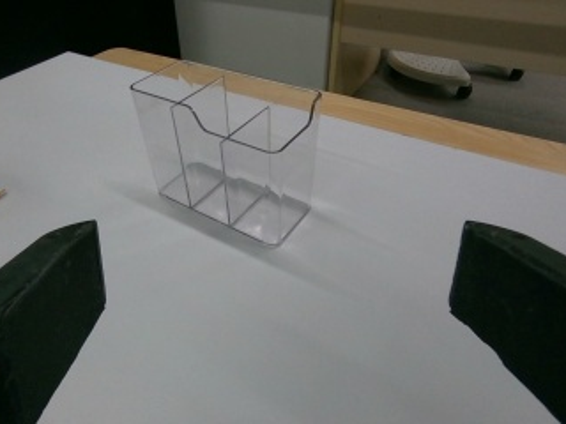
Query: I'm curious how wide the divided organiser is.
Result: around 5.2 inches
